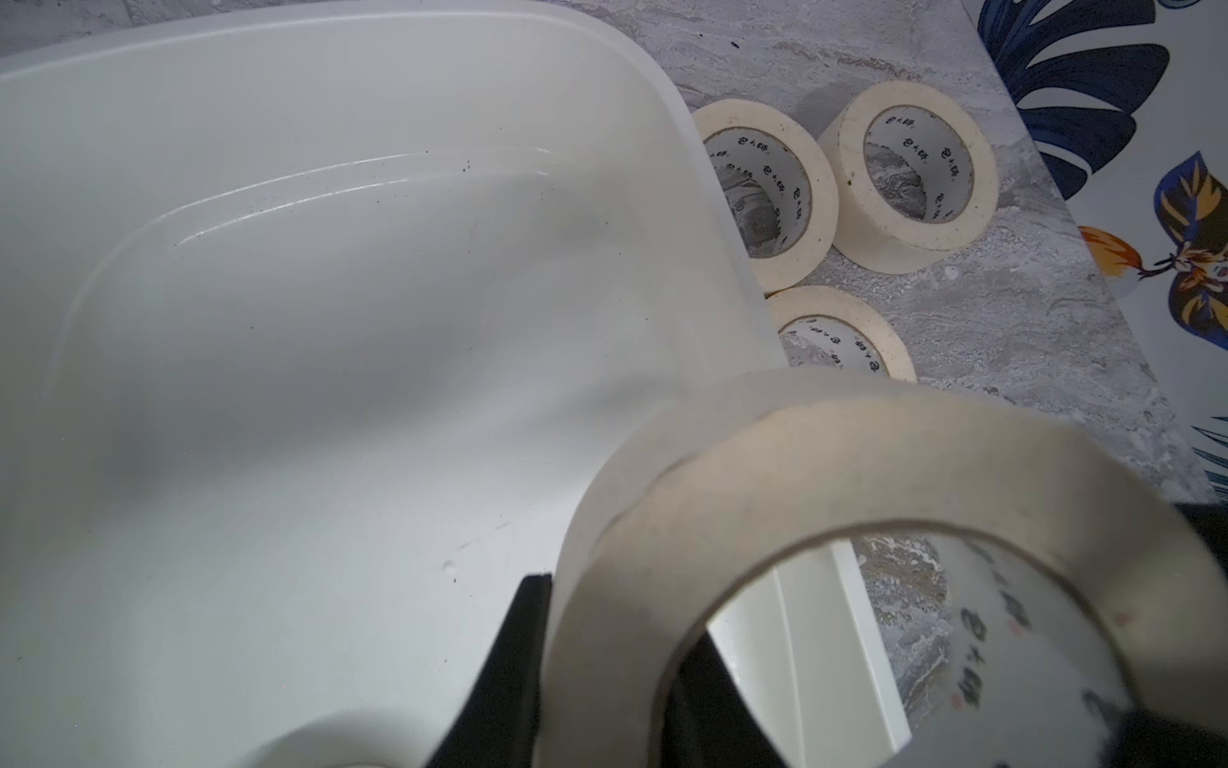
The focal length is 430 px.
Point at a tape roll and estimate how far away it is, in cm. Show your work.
Pixel: (761, 148)
Opposite edges: (746, 101), (811, 271)
Span in pixels = sqrt((811 - 746)^2 + (271 - 101)^2) = 182 px
Real span ≈ 10.7 cm
Distance from the camera = focal length * real span / span in pixels = 430 * 10.7 / 182 = 25.3 cm
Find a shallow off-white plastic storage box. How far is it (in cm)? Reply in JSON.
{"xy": [373, 254], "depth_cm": 24.8}
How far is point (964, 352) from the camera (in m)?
0.294
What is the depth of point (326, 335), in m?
0.237
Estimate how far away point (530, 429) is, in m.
0.243
